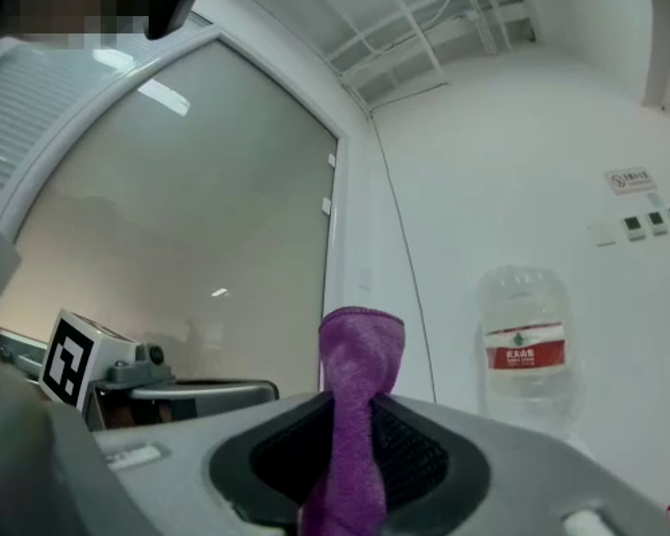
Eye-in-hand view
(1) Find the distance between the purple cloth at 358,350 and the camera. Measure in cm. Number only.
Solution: 10.7
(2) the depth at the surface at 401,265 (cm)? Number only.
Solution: 90.7
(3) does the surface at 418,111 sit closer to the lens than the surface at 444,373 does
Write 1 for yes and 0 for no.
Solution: 0
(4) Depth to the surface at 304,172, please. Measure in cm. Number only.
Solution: 89.3
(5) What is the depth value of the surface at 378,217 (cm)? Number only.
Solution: 110.4
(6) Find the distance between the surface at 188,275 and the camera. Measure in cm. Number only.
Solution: 47.3
